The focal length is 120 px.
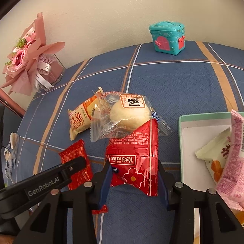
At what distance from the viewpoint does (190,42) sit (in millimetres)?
261

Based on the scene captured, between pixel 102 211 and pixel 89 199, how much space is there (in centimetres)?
9.4

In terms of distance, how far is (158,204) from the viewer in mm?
112

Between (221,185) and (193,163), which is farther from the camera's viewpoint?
(193,163)

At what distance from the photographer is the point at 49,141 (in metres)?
0.256

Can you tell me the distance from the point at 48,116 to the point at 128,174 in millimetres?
330

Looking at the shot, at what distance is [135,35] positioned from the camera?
338 millimetres

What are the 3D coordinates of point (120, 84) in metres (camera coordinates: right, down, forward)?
(-0.005, -0.082, 0.243)

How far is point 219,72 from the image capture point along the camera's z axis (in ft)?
0.538

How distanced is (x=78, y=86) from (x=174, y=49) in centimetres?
28.4

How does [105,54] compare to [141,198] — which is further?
[105,54]

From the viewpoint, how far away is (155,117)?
4.93 inches

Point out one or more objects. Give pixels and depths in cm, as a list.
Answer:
- tray [182,120]: 13.1 cm

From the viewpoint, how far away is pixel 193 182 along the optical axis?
10.7 cm

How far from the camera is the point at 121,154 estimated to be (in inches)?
4.29

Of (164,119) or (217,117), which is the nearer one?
(217,117)

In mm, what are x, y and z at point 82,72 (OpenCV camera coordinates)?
(-137, -170, 359)

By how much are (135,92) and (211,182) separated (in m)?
0.194
